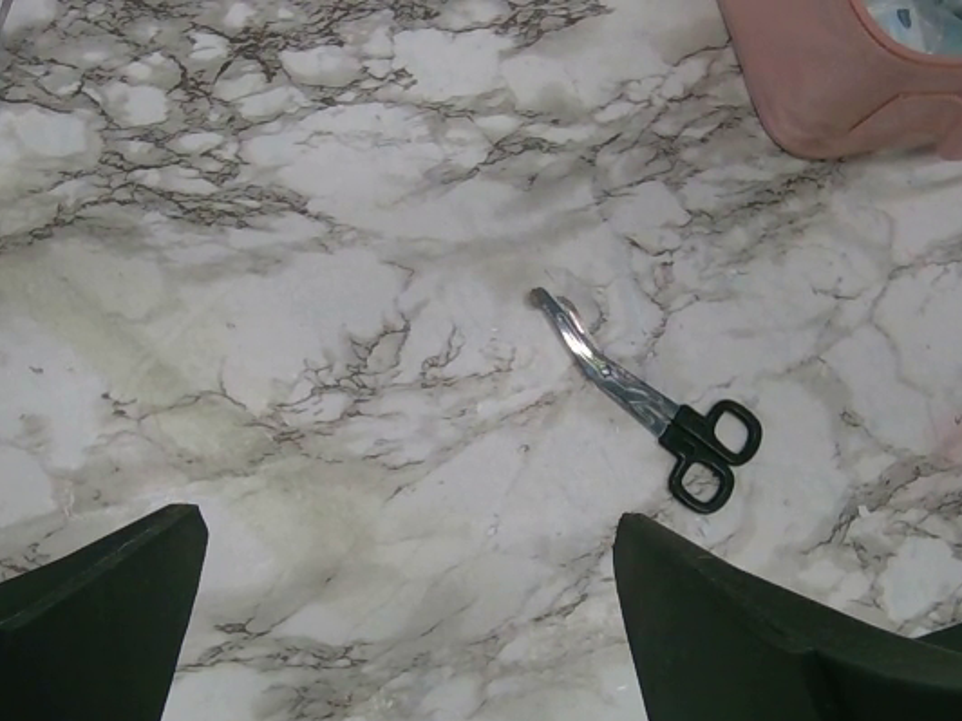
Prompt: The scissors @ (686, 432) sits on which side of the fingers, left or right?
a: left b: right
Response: b: right

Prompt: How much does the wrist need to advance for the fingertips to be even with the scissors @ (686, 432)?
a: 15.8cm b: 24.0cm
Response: a: 15.8cm

